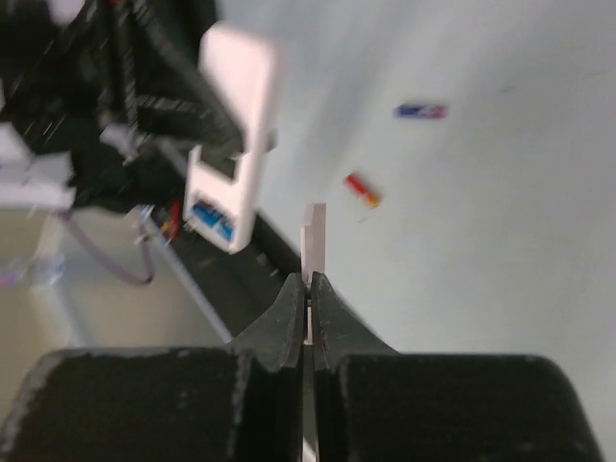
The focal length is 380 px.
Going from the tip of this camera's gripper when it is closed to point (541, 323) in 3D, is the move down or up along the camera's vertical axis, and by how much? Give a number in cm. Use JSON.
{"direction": "down", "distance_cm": 5.5}

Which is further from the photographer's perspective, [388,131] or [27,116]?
[388,131]

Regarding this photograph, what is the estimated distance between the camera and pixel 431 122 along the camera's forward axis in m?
0.34

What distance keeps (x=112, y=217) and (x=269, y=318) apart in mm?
704

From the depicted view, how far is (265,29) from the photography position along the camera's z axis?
45.7 centimetres

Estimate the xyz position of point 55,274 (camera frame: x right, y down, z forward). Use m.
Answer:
(-0.566, 0.090, 0.820)

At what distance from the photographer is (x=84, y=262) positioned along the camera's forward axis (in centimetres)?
77.0

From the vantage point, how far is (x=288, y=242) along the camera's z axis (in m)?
0.45

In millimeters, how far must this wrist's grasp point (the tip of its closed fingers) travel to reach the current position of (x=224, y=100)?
127

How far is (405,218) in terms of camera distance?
1.178ft

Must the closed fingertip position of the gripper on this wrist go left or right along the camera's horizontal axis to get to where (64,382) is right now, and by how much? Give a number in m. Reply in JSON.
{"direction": "left", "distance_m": 0.020}

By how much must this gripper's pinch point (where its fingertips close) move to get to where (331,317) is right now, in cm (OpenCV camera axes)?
(0.6, 0.4, -5.5)

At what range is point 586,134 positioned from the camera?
274 mm

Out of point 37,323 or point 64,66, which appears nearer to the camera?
point 64,66

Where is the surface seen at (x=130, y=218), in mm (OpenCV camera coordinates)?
(-320, -28, 659)

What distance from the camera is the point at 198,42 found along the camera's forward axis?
24.8 cm

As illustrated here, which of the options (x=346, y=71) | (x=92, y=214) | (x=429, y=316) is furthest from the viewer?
(x=92, y=214)

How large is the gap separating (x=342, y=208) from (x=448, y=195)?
110 mm

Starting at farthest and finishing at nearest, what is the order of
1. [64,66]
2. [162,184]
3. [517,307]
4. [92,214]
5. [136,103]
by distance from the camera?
[92,214], [162,184], [517,307], [64,66], [136,103]

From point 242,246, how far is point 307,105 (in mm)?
233

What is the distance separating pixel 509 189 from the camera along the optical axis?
1.004ft

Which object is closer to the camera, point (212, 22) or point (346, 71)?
point (212, 22)

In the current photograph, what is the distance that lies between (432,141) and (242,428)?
1.127 feet

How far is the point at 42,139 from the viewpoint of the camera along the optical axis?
301mm

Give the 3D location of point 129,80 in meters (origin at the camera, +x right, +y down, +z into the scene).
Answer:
(-0.113, -0.095, 0.231)

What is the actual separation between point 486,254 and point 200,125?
24.9cm

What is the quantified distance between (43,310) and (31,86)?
2.755ft
